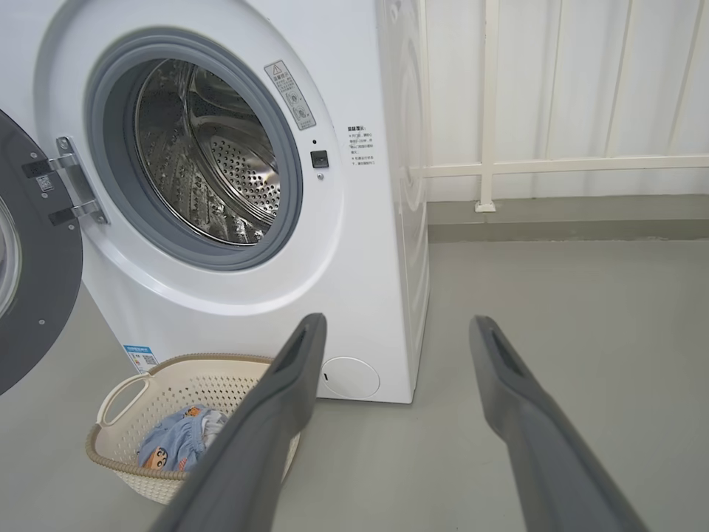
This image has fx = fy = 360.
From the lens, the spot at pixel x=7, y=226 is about 50.6 centimeters away.
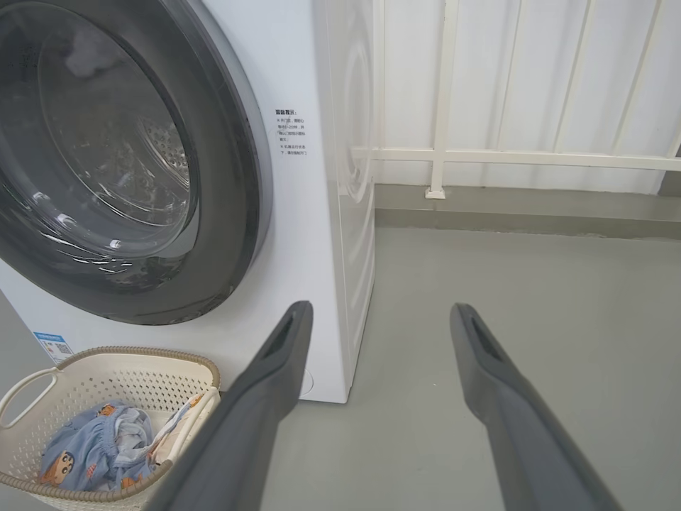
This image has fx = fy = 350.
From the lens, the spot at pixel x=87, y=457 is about 52.7 centimeters away.
